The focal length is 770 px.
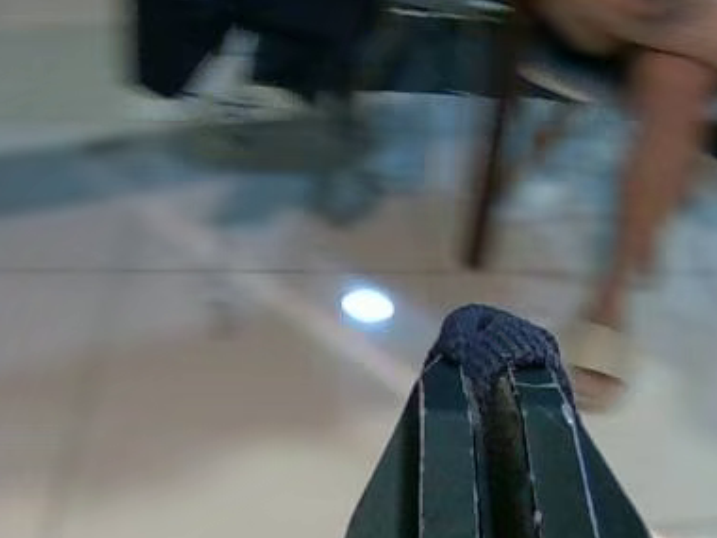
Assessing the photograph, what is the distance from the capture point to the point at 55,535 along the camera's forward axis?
3.319 feet

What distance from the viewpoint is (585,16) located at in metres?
1.112

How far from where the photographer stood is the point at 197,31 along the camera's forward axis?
94.0 cm

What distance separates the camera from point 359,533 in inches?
2.91

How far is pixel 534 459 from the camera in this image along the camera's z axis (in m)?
0.077

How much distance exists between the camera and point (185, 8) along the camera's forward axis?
91.7cm
